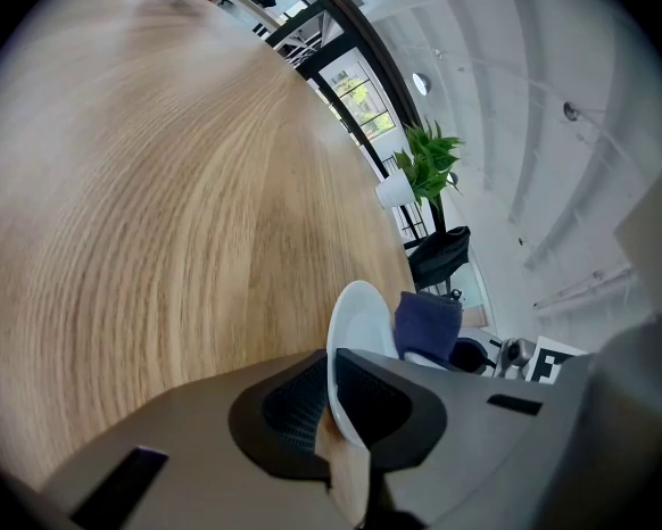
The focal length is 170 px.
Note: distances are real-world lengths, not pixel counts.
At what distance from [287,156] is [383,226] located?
0.312 m

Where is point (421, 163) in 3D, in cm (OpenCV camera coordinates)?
(23.5, -26.6, 38.2)

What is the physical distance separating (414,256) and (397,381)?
4.006 ft

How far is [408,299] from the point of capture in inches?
7.12

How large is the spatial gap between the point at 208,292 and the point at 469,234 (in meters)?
1.457

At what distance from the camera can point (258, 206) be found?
10.4 cm

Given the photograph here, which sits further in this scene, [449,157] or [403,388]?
[449,157]

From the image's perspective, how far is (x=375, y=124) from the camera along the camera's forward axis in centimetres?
510.8

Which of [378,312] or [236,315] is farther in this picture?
[378,312]

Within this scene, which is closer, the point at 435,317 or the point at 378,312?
the point at 435,317

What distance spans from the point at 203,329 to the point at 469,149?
6374mm

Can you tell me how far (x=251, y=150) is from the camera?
110 millimetres

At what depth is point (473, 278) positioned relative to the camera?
170.59 inches

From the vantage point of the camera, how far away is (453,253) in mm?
1076

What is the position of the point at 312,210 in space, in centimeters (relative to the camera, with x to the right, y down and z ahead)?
(-1.8, -5.1, 15.7)

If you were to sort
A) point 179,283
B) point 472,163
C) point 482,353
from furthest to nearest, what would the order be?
point 472,163
point 482,353
point 179,283

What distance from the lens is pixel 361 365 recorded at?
0.261 ft

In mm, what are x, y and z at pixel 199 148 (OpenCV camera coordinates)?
(-76, -68, 74)

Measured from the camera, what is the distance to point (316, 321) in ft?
0.386

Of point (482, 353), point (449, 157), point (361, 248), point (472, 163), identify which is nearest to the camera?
point (482, 353)

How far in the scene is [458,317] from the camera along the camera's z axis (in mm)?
139

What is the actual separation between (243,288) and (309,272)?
55 mm

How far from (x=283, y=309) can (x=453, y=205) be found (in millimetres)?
6128
